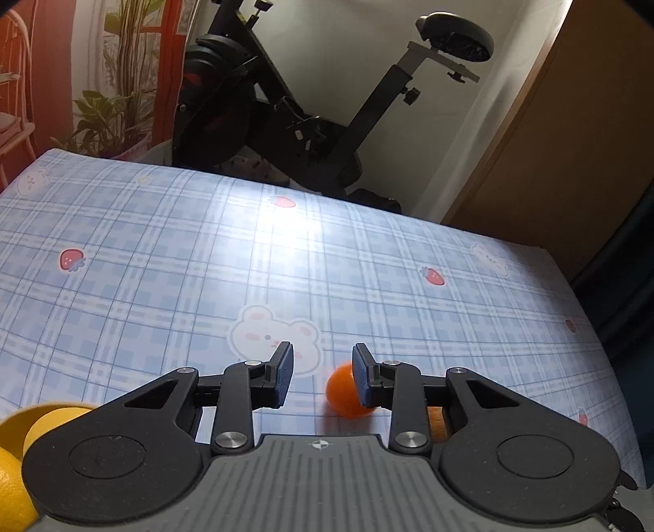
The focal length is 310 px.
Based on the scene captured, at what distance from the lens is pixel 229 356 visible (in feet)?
0.627

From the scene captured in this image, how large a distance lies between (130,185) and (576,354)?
595mm

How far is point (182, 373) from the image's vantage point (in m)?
0.086

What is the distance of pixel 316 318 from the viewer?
23.3 centimetres

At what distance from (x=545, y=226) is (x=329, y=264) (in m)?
0.470

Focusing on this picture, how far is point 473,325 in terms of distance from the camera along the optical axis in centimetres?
28.1

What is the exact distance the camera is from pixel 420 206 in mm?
1059

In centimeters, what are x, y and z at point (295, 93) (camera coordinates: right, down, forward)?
(-9.7, -70.8, 102.1)

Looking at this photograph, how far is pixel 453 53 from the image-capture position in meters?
0.565

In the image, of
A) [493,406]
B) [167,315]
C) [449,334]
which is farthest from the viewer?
[449,334]

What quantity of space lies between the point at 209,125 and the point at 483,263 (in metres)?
0.954

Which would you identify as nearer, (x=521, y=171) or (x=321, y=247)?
(x=321, y=247)

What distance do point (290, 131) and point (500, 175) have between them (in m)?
0.472

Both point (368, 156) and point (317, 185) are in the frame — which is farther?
point (368, 156)

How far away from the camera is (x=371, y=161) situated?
1.111 m

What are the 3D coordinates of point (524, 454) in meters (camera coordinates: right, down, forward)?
(0.044, 0.038, 0.047)

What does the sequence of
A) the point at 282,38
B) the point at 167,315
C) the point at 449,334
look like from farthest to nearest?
the point at 282,38 > the point at 449,334 > the point at 167,315

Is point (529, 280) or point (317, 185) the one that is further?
point (317, 185)

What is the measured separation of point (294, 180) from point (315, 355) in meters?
0.934

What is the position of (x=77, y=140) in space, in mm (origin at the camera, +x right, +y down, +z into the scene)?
(-604, -338, 516)

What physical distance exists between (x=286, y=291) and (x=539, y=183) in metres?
0.488

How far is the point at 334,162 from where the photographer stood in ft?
2.844

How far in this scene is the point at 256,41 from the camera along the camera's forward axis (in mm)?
703
